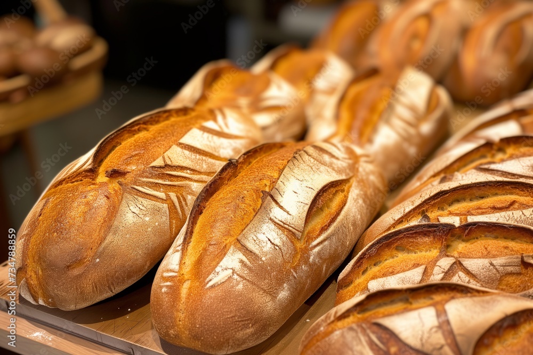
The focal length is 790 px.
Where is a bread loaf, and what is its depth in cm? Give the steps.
Pixel: (122, 204)
Endpoints: (22, 295), (229, 110)
Size in the image = √((229 - 22)² + (295 - 110)²) = 278 px
Actual size ≈ 25.0 cm
Depth = focal length × actual size / size in the image = 790 × 25.0 / 278 = 71.0 cm
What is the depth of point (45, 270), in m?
0.679
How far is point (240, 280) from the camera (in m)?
0.649
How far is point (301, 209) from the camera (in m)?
0.689
